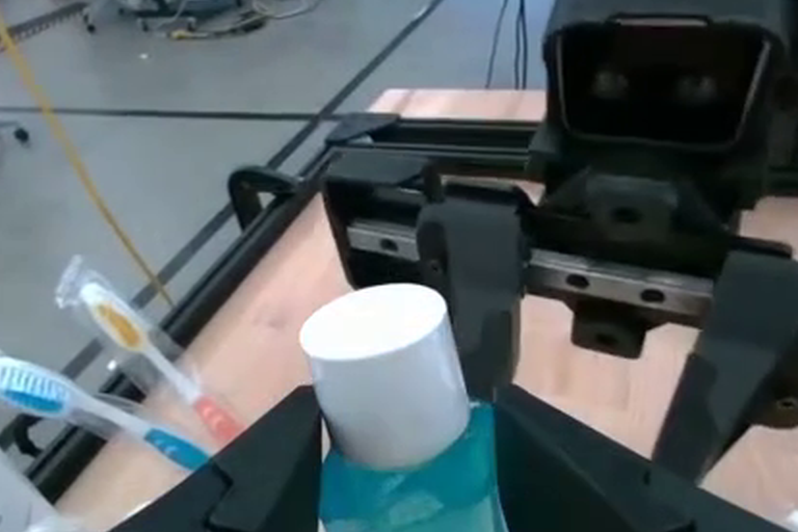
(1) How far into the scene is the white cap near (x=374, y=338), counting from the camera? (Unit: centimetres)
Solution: It's roughly 8.7 cm from the lens.
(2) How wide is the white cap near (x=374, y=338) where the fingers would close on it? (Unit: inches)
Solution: Best guess: 0.8 in.
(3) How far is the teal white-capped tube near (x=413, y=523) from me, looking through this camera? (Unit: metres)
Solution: 0.091 m from the camera.
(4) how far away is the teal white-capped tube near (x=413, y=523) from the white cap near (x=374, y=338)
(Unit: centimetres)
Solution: 2.8 cm
